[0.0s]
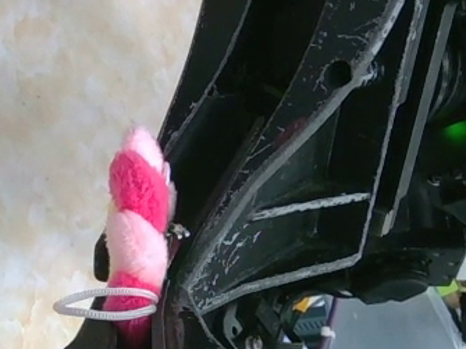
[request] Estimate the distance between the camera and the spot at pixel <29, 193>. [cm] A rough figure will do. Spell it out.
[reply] thirty-one centimetres
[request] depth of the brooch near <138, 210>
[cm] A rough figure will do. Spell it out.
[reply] twelve centimetres
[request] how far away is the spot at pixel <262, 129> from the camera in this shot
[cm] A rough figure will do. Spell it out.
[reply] eighteen centimetres
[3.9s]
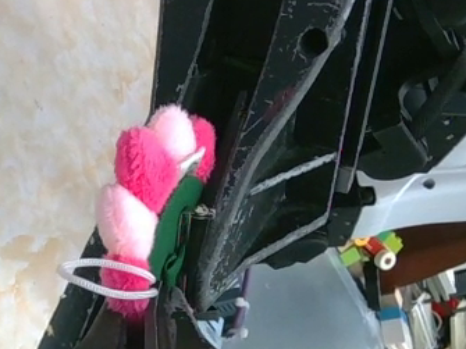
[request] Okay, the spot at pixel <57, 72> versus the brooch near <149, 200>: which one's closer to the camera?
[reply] the brooch near <149, 200>
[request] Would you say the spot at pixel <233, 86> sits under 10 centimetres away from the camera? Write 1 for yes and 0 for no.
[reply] 0
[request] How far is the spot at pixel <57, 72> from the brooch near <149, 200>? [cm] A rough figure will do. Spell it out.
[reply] thirty-two centimetres
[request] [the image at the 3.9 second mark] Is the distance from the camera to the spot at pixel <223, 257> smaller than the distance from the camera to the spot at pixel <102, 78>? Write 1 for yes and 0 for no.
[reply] 1
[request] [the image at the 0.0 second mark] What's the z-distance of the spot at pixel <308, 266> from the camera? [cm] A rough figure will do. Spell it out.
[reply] twenty centimetres
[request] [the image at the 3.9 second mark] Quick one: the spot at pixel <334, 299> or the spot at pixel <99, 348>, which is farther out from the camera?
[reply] the spot at pixel <334, 299>
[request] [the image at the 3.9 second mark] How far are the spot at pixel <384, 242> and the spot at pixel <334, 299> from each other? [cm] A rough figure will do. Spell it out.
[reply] fourteen centimetres
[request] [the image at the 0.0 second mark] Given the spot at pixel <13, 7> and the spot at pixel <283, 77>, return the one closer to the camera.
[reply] the spot at pixel <283, 77>
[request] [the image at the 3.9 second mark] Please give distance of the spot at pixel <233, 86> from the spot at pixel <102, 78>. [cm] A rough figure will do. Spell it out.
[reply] thirty-one centimetres
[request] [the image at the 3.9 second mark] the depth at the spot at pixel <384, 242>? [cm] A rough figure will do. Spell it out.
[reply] eighty-nine centimetres
